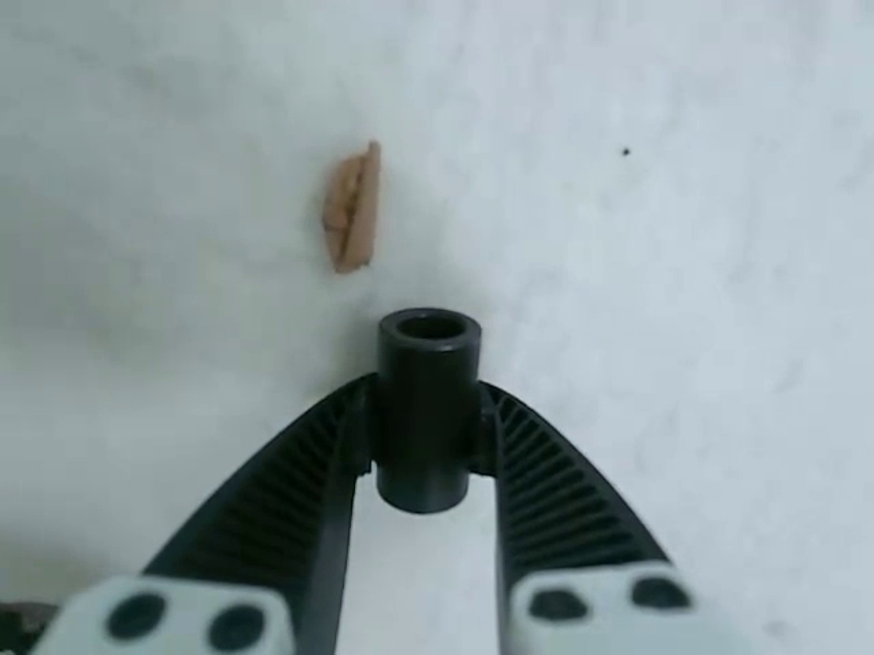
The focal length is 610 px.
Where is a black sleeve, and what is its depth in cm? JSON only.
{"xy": [428, 350], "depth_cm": 10.5}
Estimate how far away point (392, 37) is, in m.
0.101
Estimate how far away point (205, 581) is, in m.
0.079
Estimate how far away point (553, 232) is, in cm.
11.4
